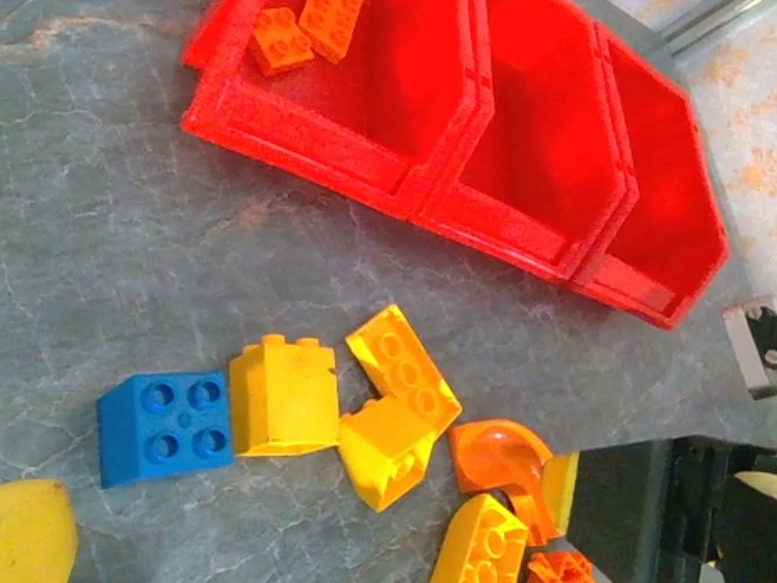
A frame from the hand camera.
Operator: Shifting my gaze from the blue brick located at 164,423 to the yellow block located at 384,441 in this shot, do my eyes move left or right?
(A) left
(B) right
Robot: (B) right
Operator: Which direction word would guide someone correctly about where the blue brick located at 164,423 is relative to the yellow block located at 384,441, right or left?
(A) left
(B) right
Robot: (A) left
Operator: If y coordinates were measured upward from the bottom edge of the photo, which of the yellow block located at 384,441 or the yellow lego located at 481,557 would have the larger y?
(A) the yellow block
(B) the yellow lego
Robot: (A) the yellow block
